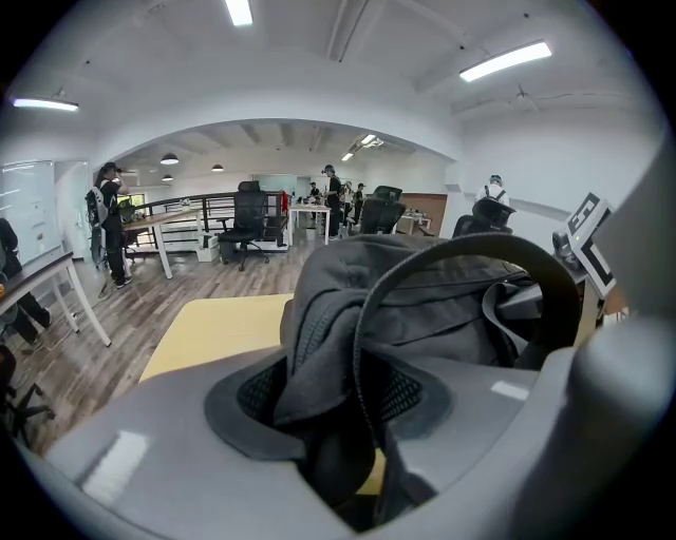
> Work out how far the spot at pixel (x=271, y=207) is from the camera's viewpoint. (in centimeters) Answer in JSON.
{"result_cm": 246.6}
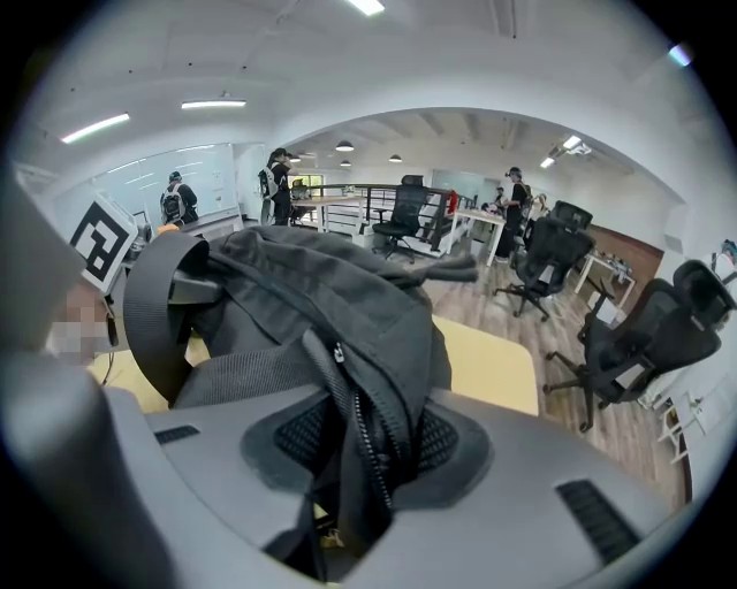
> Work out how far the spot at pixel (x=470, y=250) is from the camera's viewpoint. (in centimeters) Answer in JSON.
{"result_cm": 310.0}
